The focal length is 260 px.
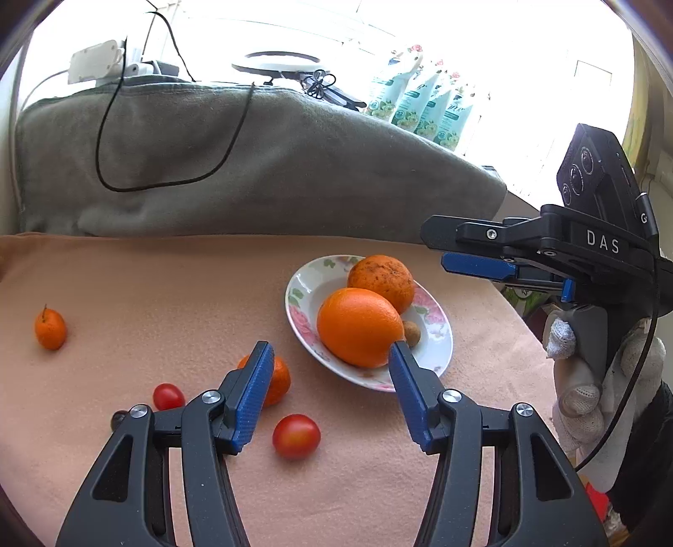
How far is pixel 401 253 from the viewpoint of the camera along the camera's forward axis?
40.5 centimetres

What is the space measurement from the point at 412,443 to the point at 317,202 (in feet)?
0.911

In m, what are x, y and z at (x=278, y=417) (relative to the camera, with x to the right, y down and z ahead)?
(-0.041, 0.103, 0.172)

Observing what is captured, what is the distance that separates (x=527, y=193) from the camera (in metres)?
1.511

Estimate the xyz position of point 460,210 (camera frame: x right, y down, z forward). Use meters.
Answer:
(0.234, -0.126, 0.417)

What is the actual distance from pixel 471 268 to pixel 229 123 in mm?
257

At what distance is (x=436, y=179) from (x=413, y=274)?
0.504 ft

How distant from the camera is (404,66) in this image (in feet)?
1.187

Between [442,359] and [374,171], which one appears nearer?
[442,359]

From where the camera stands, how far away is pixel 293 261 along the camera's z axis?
31.5cm

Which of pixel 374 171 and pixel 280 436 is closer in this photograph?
pixel 280 436

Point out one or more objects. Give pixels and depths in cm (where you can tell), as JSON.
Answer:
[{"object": "flowered plate", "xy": [438, 337], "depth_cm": 25.7}, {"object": "grey blanket-covered bank", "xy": [253, 168], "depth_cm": 24.8}, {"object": "black cable", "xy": [98, 168]}, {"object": "mandarin", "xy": [278, 379]}, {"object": "small brown fruit", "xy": [412, 333], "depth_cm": 25.1}, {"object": "small tangerine", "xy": [51, 328]}]

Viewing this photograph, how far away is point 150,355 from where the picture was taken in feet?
0.559

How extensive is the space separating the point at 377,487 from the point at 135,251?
1.114 ft

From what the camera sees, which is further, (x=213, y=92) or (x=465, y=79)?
(x=465, y=79)

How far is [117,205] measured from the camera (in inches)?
8.56

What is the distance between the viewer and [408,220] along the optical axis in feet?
1.301

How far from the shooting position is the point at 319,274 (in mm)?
283
